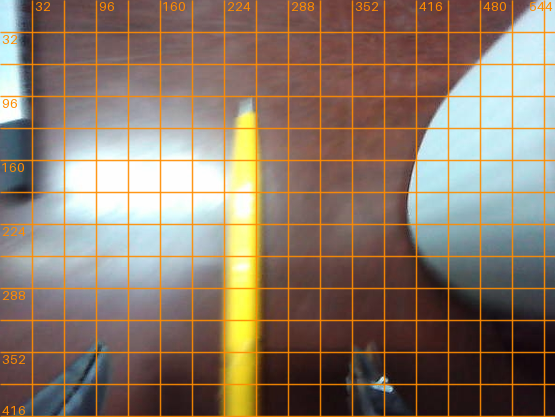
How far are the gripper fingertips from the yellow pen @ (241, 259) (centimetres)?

Around 3.8 cm, I'd say.

